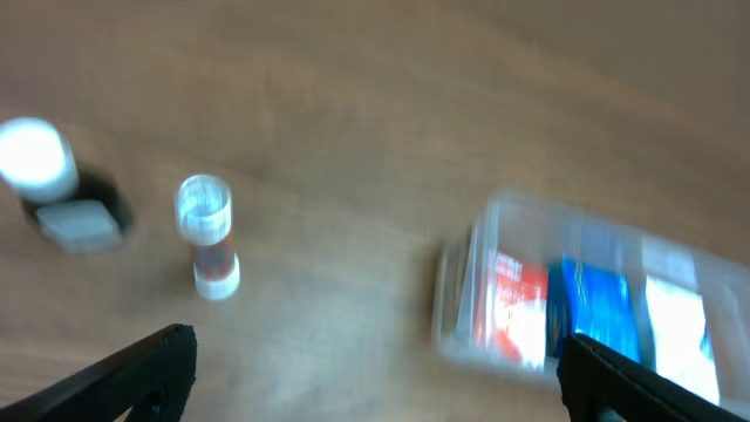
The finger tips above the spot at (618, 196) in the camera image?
no
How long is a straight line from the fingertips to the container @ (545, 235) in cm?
30.4
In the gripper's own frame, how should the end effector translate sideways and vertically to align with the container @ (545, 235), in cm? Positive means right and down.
[15.7, 10.3]
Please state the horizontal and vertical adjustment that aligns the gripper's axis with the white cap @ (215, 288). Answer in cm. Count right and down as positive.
[-12.5, 11.0]
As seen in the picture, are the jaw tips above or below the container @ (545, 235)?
below
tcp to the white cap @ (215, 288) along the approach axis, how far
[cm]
16.6
